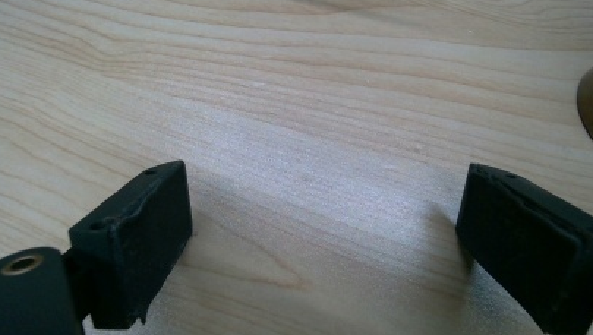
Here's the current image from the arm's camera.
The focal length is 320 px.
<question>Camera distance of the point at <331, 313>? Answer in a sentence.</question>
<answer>The distance between the camera and the point at <331, 313> comes out to 9 centimetres.</answer>
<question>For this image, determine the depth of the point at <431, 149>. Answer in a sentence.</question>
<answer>The camera sees the point at <431, 149> at a depth of 11 centimetres.</answer>
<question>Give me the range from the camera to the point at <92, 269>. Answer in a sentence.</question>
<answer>Seen from the camera, the point at <92, 269> lies at a depth of 6 centimetres.</answer>
